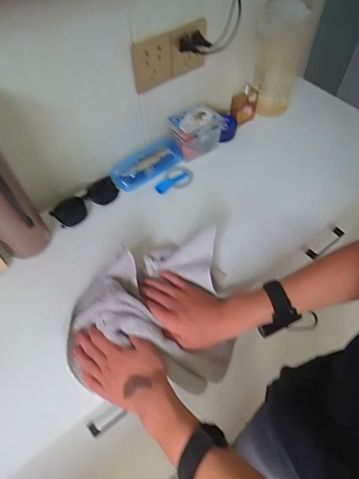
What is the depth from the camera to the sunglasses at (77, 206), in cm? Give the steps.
Edges: (58, 221), (114, 183)
True size parallel to the image plane ~ 13.6 cm
Size in pixels = sqrt((114 - 58)**2 + (221 - 183)**2) = 68 px
Focal length ~ 320 px
Depth = focal length * true size / size in pixels = 320 * 13.6 / 68 = 64.0 cm
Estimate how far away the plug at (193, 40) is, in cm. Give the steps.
Edges: (178, 44), (212, 44)
True size parallel to the image plane ~ 6.4 cm
Size in pixels = 212 - 178 = 34 px
Depth = focal length * true size / size in pixels = 320 * 6.4 / 34 = 60.2 cm
